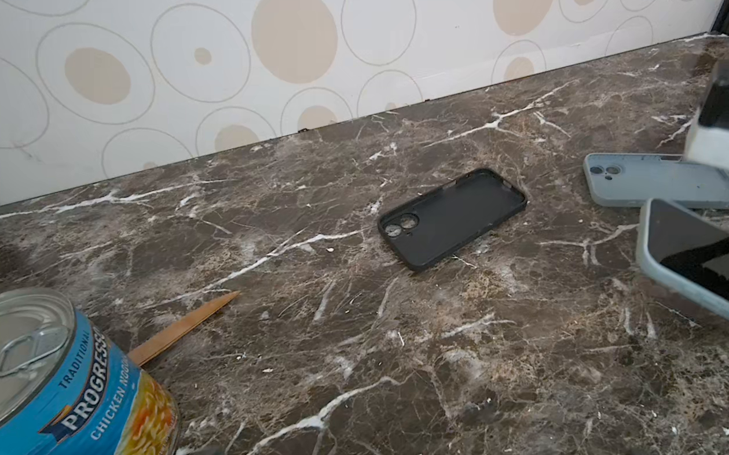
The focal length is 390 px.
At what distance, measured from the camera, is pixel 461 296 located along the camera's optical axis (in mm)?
323

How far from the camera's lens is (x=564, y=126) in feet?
1.562

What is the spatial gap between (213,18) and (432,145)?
0.935ft

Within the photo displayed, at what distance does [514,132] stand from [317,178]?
25.4cm

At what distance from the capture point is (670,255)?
245mm

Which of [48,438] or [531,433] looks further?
[531,433]

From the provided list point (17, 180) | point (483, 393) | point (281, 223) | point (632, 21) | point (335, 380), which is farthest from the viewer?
point (632, 21)

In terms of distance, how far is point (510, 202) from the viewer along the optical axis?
39.0 centimetres

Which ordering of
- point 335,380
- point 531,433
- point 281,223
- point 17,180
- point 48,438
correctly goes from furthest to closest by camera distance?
1. point 17,180
2. point 281,223
3. point 335,380
4. point 531,433
5. point 48,438

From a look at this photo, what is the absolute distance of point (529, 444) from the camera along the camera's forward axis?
23.4cm

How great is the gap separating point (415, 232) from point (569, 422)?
203 millimetres

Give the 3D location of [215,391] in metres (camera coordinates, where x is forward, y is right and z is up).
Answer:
(0.302, -0.107, -0.114)

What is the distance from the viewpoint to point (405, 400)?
27.0 centimetres

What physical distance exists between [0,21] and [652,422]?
0.663 meters

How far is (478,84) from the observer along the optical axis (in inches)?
24.25

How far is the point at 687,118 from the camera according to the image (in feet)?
1.484

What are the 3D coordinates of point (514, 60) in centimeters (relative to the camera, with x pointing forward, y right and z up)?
(61.0, 24.4, 25.1)

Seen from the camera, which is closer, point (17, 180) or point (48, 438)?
point (48, 438)

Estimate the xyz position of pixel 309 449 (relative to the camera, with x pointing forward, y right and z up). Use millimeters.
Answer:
(260, -35, -139)

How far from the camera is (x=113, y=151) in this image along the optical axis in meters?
0.547

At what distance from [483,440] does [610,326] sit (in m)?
0.134

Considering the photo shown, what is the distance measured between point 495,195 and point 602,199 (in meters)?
0.107

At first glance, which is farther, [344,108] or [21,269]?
[344,108]
